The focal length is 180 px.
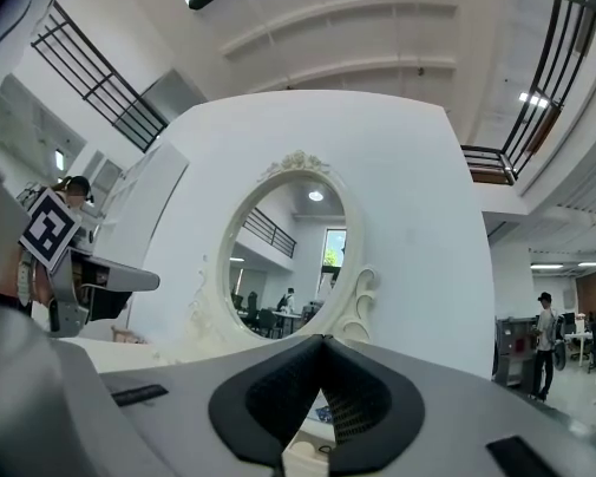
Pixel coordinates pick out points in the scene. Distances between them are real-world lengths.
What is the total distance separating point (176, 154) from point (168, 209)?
1.473 feet

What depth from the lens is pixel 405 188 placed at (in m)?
0.491

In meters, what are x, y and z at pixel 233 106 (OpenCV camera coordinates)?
(-0.651, -1.243, 1.465)

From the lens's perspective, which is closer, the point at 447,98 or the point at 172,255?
the point at 172,255

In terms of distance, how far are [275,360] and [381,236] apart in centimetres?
46.1

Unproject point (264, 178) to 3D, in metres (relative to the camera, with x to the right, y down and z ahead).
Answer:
(-0.132, -0.233, 0.684)

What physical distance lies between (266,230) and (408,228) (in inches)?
18.90

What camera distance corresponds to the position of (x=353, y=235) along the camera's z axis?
0.444 meters

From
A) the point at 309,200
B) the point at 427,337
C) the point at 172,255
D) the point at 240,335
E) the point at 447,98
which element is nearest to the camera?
the point at 427,337

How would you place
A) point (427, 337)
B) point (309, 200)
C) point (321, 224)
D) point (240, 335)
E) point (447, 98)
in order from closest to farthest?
1. point (427, 337)
2. point (240, 335)
3. point (321, 224)
4. point (309, 200)
5. point (447, 98)

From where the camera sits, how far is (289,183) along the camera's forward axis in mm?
702

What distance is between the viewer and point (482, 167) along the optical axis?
1.905 metres

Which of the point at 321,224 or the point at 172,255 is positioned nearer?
the point at 321,224

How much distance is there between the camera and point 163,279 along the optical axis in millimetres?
780

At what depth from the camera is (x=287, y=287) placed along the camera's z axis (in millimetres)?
530

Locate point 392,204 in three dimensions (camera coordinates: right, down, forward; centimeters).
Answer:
(28.3, -10.5, 48.5)

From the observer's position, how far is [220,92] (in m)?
3.852

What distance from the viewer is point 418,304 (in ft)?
1.164

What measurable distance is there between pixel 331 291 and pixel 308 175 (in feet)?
1.347

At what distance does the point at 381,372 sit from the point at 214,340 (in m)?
0.611

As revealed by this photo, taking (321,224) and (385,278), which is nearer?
(385,278)

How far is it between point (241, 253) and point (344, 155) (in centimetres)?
54.3

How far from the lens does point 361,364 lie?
65mm
